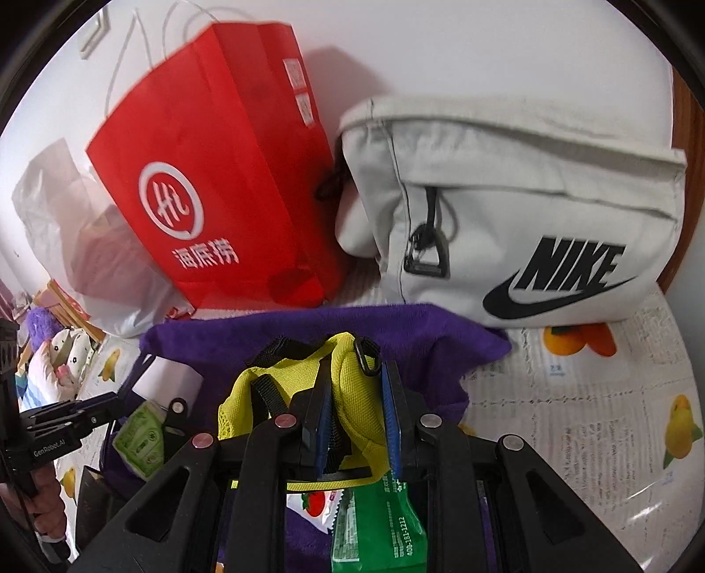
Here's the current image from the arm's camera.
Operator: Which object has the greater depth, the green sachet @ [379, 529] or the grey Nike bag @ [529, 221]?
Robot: the grey Nike bag
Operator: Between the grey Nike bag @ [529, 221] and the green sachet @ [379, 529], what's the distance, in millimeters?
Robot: approx. 201 millimeters
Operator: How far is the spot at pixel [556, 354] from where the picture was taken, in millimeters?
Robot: approx. 183 millimeters
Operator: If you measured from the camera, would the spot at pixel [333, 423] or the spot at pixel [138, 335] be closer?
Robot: the spot at pixel [333, 423]
